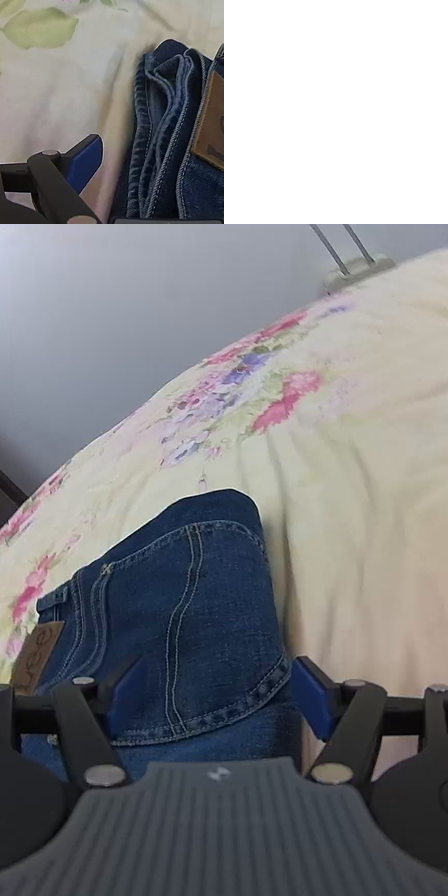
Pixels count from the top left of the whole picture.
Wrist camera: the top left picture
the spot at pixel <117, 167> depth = 0.178 m
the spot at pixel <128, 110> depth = 0.202 m
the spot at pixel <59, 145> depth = 0.169 m
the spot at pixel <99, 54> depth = 0.213 m
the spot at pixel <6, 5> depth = 0.189 m
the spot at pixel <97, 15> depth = 0.226 m
